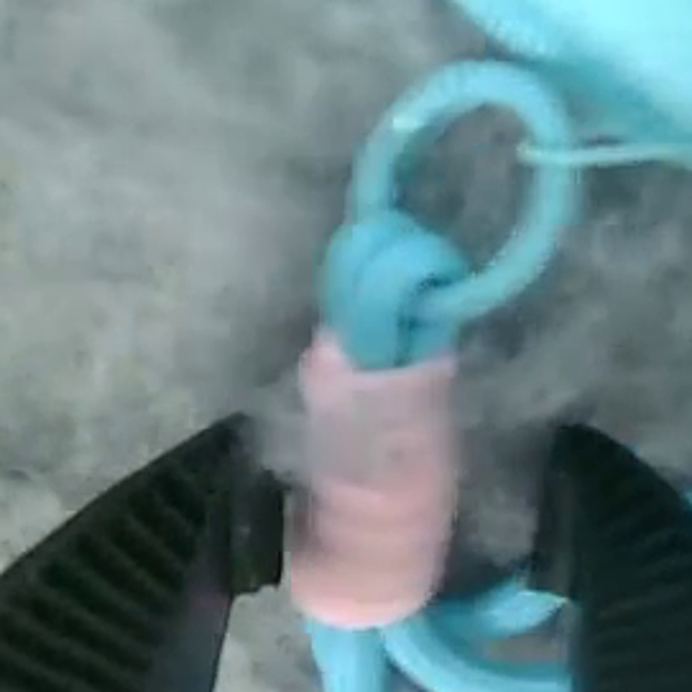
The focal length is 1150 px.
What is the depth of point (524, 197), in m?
0.108
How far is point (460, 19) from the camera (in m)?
0.101
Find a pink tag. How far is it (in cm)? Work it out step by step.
Position in the image: (376, 481)
Edge pixels: (298, 476), (459, 486)
Size in the image = √((459 - 298)² + (486 - 476)²) = 161 px
Physical size ≈ 1.6 cm
Depth = focal length · physical size / size in the image = 1150 · 1.6 / 161 = 11.4 cm
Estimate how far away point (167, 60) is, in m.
0.102
